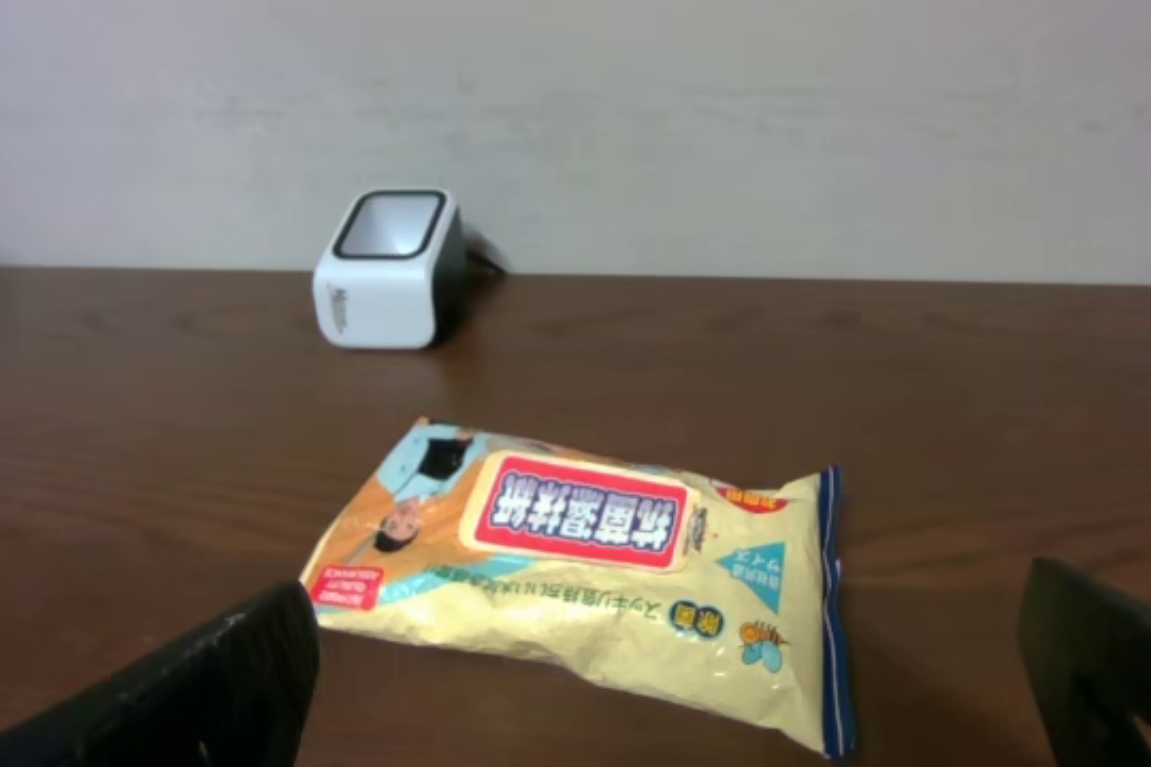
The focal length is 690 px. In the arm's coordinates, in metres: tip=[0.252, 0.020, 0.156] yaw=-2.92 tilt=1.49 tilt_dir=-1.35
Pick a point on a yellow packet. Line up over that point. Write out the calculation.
Yellow packet: at (516, 546)
Where the gripper would land: below the picture
Offset right in the picture ≈ -0.056 m
Offset up in the picture ≈ 0.140 m
Picture right, in the arm's axes = (cos(yaw), sin(yaw)) = (cos(-2.92), sin(-2.92)) = (-0.976, -0.220)
Picture up, in the arm's axes = (-sin(yaw), cos(yaw)) = (0.220, -0.976)
Move = offset right × picture right + offset up × picture up = -0.056 × (-0.976, -0.220) + 0.140 × (0.220, -0.976) = (0.085, -0.124) m
Target = tip + move = (0.252, 0.020) + (0.085, -0.124) = (0.337, -0.104) m
Distance to move = √(0.085² + (-0.124)²) = 0.150 m
Lined up to begin with (within 0.02 m)? 0.150 ≥ 0.02, so no
